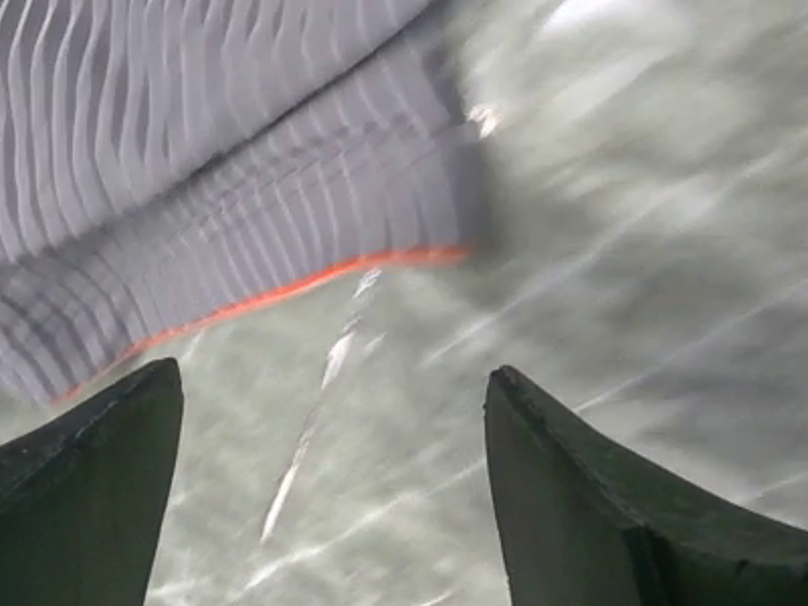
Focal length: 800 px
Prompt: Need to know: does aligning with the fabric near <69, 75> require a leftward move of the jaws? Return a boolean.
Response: true

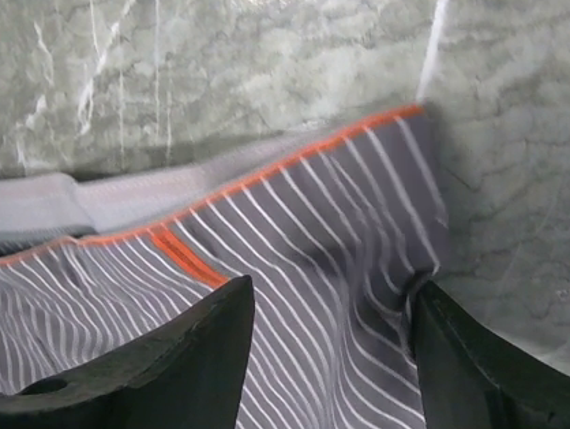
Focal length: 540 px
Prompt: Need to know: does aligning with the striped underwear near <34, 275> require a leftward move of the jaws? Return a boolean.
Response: true

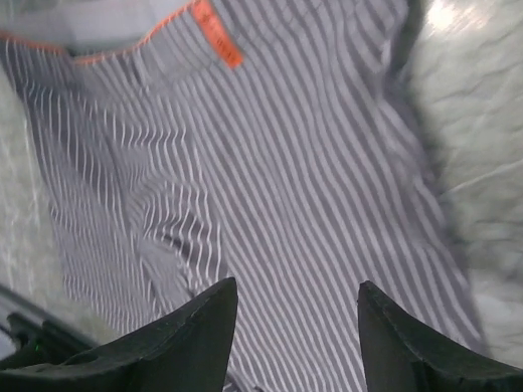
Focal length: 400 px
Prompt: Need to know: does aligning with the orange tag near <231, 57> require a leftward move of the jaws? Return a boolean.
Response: true

